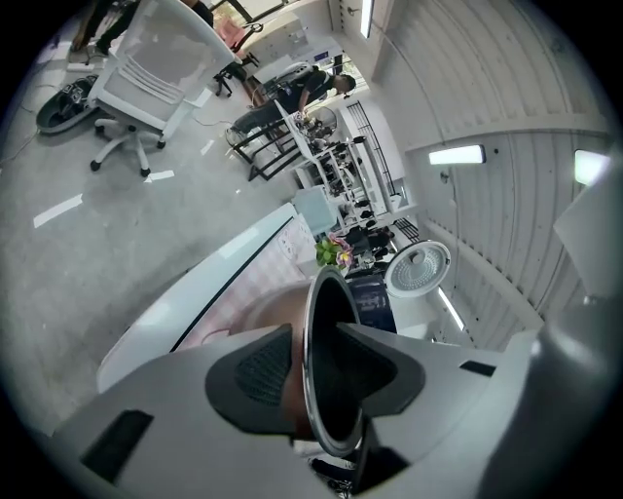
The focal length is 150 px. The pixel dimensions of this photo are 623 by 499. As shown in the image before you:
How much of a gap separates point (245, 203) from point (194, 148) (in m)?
0.726

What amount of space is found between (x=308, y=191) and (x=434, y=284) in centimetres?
198.2

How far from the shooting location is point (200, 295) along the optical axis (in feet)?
0.512

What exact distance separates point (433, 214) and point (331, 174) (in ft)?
8.881

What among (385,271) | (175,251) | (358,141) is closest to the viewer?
(385,271)

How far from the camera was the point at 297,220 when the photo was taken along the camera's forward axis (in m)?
0.523

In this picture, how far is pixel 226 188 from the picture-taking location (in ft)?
4.007

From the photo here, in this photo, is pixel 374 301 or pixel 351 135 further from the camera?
pixel 351 135

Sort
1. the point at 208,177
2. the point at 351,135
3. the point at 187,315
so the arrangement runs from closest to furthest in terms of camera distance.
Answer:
the point at 187,315, the point at 208,177, the point at 351,135

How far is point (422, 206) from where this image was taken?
3212 mm

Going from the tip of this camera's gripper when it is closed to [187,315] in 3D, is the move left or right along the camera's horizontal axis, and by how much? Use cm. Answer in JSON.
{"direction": "left", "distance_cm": 14.9}

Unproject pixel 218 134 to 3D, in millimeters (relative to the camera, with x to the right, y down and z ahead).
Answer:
(-1047, -1357, 1253)

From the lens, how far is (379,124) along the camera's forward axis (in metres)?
3.133

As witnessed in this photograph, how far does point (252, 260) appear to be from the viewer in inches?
10.43

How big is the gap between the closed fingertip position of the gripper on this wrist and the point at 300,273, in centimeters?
31.0

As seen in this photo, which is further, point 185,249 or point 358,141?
point 358,141

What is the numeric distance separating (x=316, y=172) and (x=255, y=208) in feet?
8.414

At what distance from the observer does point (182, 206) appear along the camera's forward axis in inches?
31.22

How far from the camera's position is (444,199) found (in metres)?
2.263

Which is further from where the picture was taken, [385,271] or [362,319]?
[385,271]

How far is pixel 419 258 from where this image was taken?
0.440 metres

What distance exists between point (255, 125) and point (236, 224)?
130.6 centimetres

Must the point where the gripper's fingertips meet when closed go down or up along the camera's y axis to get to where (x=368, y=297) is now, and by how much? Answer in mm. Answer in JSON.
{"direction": "down", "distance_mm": 60}

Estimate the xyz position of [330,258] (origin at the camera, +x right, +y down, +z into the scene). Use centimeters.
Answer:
(5.0, 1.6, 36.2)

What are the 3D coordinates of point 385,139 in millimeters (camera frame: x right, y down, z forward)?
(2148, -3198, 3311)

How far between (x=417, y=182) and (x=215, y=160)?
4.125 metres

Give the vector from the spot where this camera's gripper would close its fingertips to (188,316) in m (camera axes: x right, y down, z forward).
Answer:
(-0.148, 0.020, 0.024)
